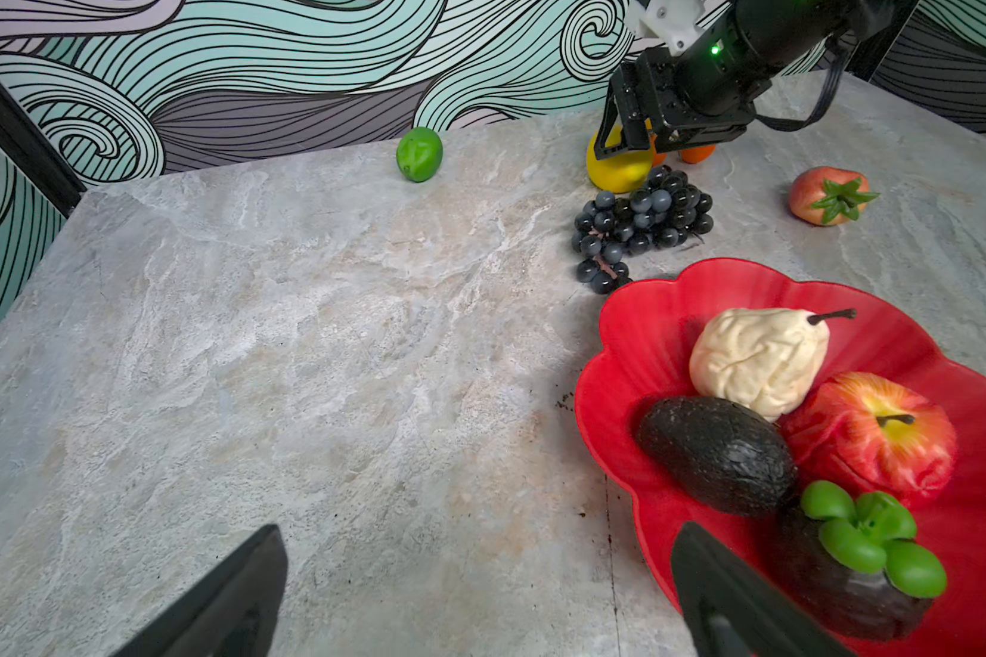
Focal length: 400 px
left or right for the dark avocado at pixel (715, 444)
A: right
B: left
A
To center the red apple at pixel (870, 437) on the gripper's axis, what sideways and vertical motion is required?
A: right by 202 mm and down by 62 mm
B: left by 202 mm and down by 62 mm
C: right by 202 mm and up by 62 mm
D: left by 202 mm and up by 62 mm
A
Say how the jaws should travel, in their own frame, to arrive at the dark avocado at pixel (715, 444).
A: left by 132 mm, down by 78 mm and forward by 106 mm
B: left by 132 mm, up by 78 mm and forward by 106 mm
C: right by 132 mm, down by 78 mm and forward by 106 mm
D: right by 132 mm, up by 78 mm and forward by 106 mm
C
